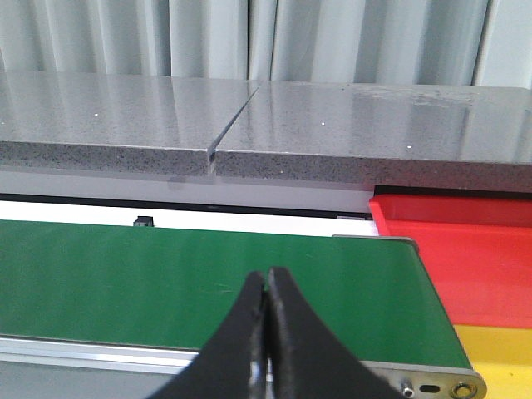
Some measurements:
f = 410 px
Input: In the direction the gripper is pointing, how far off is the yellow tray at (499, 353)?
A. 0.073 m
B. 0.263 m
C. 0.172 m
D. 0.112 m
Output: C.
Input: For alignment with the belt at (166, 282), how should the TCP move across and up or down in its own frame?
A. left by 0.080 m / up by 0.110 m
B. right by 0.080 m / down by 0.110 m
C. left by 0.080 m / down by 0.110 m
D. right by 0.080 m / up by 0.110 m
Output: C.
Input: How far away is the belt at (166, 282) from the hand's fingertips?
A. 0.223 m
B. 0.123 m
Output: A.
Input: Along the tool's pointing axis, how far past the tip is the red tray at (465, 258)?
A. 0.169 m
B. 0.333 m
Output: B.
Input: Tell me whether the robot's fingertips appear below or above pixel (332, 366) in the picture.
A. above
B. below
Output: A.
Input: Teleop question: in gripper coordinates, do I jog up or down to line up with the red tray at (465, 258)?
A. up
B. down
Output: B.
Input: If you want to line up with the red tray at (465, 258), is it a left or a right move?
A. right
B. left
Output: A.
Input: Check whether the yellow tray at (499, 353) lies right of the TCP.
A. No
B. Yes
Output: B.
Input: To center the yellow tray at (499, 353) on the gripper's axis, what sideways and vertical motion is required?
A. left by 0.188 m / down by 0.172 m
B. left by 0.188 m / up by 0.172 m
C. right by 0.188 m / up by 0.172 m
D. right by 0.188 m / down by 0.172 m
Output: D.
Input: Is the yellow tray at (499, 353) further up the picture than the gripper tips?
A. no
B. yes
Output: A.
